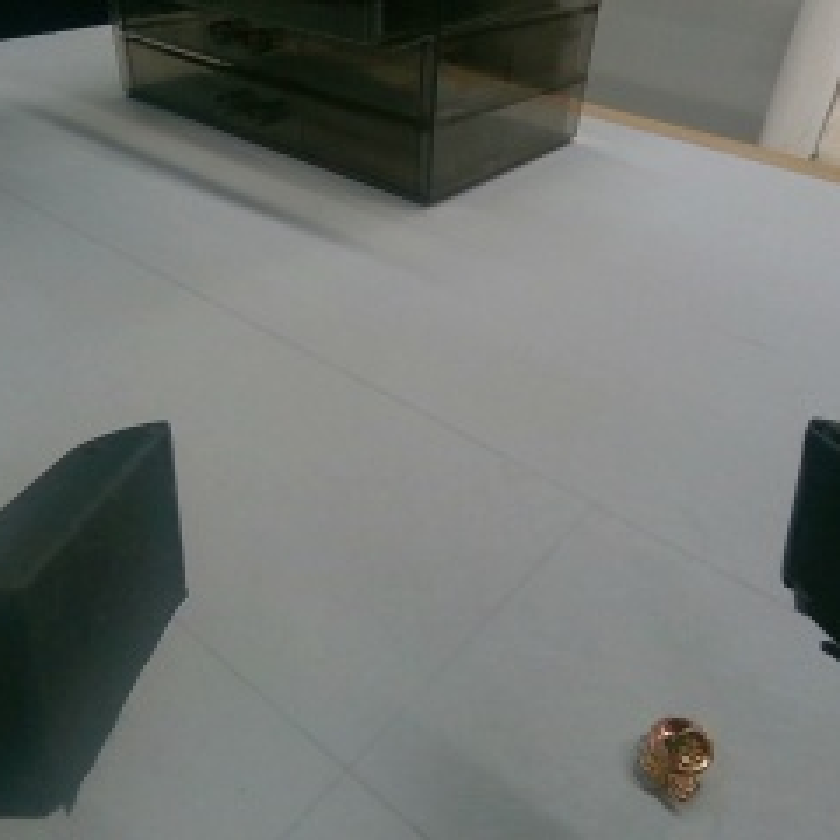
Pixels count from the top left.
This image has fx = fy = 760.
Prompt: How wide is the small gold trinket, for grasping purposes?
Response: about 13 mm

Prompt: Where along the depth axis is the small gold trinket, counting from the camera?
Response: about 136 mm

